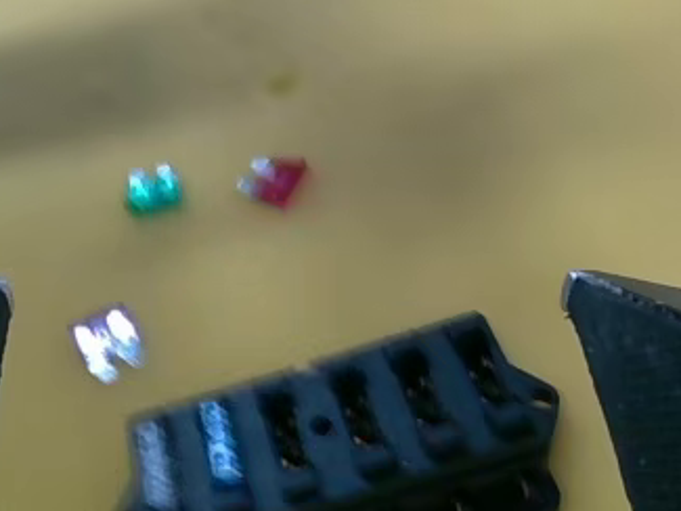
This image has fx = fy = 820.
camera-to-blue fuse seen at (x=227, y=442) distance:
18 centimeters
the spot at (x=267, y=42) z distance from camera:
32 centimeters
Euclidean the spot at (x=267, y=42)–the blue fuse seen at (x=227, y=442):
18 centimeters
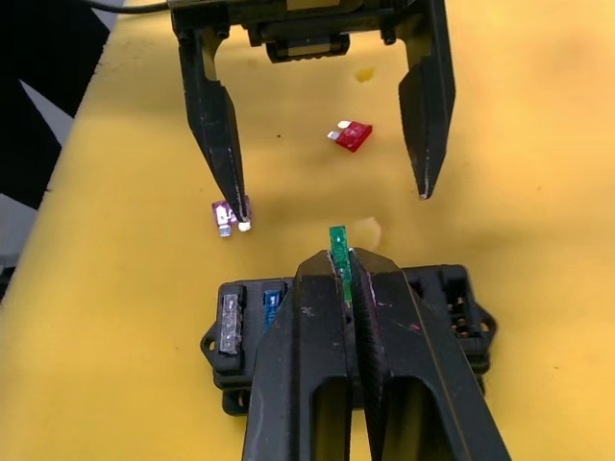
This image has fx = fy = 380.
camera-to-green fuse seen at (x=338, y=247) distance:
10 centimeters
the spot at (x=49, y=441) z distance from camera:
14 centimeters
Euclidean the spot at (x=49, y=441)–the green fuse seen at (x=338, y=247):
14 centimeters
